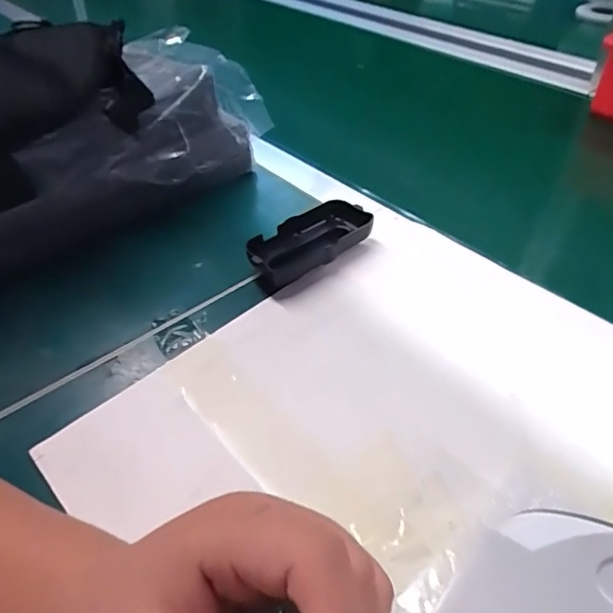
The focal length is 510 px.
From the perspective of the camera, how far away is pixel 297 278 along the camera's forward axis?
0.410m

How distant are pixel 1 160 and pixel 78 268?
0.358 feet

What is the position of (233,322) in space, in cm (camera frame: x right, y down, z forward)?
(-5.5, 1.2, 38.1)

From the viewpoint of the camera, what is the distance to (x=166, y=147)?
448 millimetres

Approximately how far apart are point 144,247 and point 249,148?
0.147 metres

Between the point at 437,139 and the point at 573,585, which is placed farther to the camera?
the point at 437,139

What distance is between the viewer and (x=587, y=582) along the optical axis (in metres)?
0.124

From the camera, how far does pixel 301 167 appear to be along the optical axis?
21.48 inches

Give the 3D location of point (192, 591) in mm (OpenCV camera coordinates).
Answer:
(-31, 78, 139)

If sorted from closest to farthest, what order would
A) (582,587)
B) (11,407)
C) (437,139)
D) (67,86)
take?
(582,587), (11,407), (67,86), (437,139)

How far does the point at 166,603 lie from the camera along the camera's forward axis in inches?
5.42

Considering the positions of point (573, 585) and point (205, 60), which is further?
point (205, 60)

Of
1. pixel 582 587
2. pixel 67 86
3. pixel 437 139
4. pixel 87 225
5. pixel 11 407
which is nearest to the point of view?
pixel 582 587

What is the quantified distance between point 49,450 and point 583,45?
1128 millimetres

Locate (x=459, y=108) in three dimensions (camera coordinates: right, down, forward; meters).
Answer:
(0.256, -0.332, 0.849)

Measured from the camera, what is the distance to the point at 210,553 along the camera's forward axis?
0.455 ft

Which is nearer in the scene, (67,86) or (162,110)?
(67,86)

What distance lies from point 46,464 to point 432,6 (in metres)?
1.930

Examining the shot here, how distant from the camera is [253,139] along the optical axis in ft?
1.695

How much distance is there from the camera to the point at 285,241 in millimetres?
434

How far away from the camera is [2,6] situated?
96.9 centimetres

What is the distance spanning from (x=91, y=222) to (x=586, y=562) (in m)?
0.428

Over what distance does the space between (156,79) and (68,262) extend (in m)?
0.181
